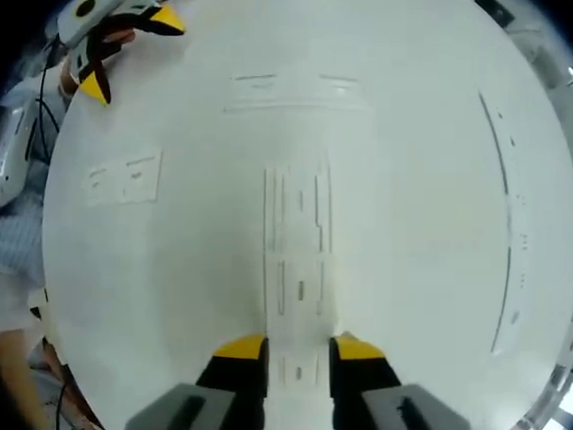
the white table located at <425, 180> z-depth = 0.132m.
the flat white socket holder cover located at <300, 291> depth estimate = 0.112m.
